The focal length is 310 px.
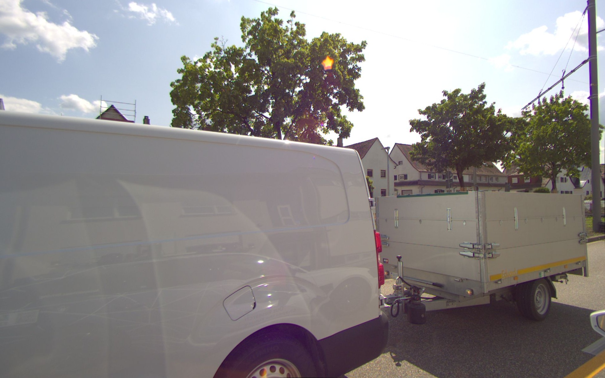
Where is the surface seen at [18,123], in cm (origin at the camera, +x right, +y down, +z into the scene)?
(-133, -30, 144)

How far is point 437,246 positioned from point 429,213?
17.1 inches

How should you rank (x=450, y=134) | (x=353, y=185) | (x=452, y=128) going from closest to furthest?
(x=353, y=185), (x=450, y=134), (x=452, y=128)

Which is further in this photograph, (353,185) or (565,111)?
(565,111)

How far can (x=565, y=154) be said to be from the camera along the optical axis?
31.3 m

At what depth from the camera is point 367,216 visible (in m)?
2.29

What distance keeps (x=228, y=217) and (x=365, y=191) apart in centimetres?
109

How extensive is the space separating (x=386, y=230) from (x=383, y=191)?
0.31m

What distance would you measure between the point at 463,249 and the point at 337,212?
2.43 m

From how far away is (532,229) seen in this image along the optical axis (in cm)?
385

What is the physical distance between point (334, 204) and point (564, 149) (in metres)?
39.7

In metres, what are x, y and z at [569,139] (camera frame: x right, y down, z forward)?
(25.40, -4.82, 29.79)

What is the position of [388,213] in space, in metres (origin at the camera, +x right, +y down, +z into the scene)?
(0.66, 0.17, 2.44)

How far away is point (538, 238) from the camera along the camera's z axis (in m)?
3.81

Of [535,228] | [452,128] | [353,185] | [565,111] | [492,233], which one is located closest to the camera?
[353,185]

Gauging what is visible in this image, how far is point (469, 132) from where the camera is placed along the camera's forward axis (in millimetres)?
22684

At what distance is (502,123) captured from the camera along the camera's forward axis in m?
21.7

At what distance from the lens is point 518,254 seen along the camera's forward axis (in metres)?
3.60

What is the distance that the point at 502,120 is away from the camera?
71.3ft

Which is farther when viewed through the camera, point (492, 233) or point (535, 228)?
point (535, 228)

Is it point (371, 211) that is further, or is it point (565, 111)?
point (565, 111)

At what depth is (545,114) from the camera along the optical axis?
31709mm

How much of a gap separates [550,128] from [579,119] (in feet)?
14.9
